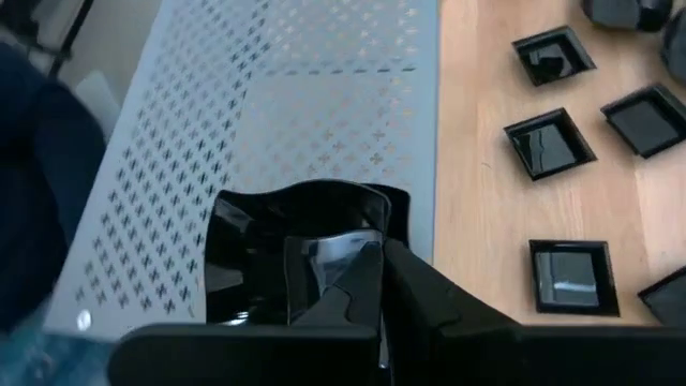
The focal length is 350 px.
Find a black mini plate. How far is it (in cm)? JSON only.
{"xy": [547, 138], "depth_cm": 34.3}
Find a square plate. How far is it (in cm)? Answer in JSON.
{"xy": [662, 296], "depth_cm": 28.2}
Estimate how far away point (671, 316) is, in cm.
27.6
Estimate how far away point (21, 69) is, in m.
0.520
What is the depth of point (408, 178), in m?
0.201
